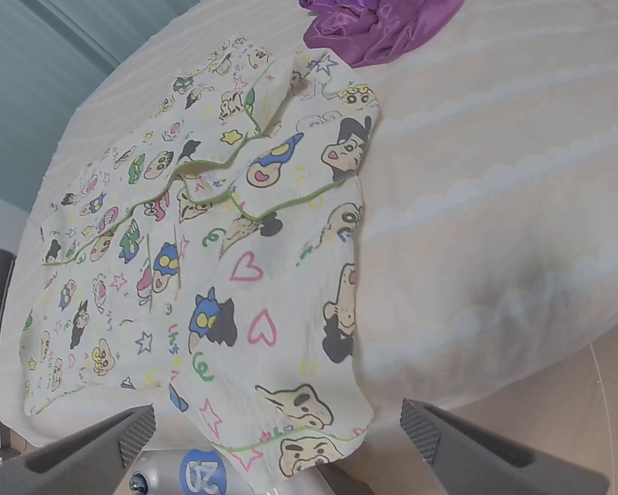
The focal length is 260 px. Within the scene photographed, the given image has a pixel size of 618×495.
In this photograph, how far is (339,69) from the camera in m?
0.25

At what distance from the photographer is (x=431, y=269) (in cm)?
15.2

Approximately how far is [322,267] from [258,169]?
9.7 cm

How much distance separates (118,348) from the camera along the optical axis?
0.20 m

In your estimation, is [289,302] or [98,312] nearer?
[289,302]

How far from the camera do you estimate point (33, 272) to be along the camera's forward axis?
408 mm

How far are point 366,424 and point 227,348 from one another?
100 mm

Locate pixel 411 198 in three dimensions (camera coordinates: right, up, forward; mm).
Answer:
(69, 33, 174)

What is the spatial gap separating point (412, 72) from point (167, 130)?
0.33m

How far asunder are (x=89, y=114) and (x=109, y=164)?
26.34 inches

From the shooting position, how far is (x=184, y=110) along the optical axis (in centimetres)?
34.5

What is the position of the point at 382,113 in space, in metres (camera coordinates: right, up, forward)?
(0.065, 0.115, 0.214)

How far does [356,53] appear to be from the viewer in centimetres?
24.9

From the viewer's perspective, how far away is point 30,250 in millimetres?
482

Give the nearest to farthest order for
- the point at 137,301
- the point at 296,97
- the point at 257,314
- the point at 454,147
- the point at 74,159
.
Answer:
the point at 257,314 → the point at 454,147 → the point at 137,301 → the point at 296,97 → the point at 74,159

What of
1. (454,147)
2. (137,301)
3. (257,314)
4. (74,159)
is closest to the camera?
(257,314)

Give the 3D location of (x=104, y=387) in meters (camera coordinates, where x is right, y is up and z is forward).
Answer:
(-0.211, -0.144, 0.198)

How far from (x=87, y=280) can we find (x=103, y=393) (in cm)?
16.1

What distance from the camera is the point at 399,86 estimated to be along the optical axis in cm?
22.3

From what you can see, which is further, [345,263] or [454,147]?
[454,147]

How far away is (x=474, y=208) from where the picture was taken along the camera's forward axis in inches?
6.17

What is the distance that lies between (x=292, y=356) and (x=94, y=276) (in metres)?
0.30
